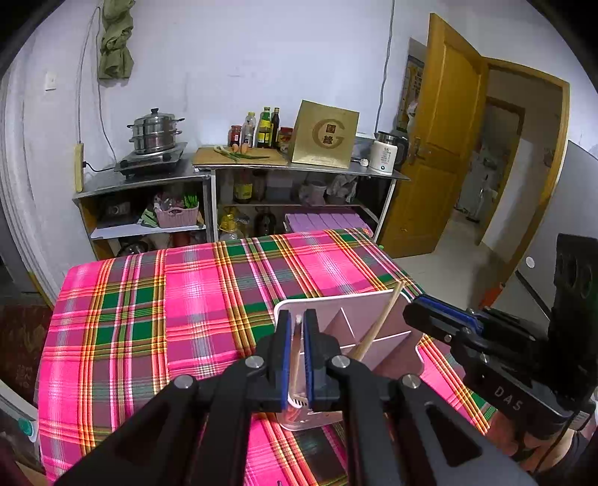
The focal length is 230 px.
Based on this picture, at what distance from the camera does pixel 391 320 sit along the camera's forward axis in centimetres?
24.8

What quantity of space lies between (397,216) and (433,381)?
137.1 centimetres

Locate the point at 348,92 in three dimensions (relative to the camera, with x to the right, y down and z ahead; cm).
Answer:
(35.0, -109.4, 122.0)

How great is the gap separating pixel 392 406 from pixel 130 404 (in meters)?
0.32

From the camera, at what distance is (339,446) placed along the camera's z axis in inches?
8.13

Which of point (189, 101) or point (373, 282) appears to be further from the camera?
point (189, 101)

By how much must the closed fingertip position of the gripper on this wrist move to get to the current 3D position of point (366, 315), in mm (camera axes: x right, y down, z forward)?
(81, 32, 118)

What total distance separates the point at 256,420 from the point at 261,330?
14.2 cm

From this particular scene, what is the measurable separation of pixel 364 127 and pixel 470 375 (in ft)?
5.58

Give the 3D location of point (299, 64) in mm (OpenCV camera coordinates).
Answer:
(24, -1175, 1035)

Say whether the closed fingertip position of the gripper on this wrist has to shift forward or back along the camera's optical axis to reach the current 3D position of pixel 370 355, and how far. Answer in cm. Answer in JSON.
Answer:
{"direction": "forward", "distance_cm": 9.5}

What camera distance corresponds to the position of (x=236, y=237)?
137.9cm

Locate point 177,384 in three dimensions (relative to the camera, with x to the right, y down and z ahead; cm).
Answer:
(-4.1, 4.3, 6.2)

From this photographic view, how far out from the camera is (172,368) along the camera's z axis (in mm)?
257

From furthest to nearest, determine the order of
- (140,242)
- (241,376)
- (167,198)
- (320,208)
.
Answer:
1. (320,208)
2. (140,242)
3. (167,198)
4. (241,376)

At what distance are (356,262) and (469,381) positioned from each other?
0.43m

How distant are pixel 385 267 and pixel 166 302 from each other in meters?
0.46

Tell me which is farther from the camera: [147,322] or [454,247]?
[454,247]

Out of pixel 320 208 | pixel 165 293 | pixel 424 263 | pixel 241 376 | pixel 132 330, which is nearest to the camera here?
pixel 241 376

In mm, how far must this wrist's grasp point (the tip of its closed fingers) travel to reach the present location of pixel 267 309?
253

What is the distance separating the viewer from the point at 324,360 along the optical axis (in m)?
0.08

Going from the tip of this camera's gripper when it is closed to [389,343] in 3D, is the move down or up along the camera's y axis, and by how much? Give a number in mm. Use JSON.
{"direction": "down", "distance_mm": 57}

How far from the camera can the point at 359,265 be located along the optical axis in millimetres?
499

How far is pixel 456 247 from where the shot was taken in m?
2.19

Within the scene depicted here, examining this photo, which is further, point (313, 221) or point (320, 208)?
point (320, 208)

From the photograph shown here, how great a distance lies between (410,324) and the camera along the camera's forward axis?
0.14 metres

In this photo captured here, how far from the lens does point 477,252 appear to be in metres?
2.20
